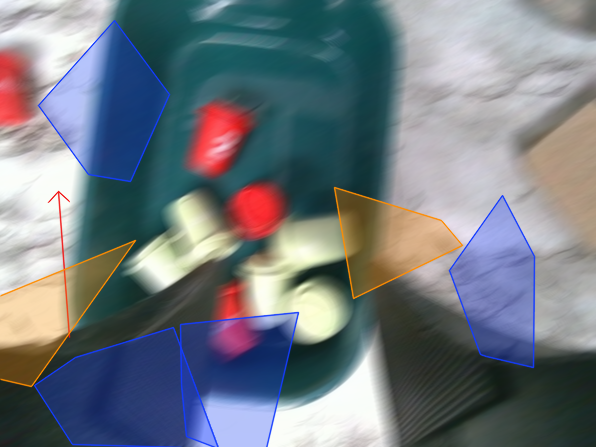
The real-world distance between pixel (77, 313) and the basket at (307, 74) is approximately 212 millimetres.
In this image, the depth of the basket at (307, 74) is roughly 265 millimetres.
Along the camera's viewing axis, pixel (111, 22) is 203 millimetres out.
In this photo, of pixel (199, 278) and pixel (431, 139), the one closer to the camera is pixel (199, 278).
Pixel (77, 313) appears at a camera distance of 196 millimetres.
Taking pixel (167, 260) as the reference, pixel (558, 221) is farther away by 35 millimetres.
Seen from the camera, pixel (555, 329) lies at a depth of 266 millimetres.
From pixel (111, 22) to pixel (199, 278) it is 171 millimetres.
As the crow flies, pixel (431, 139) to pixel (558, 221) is 112 millimetres.
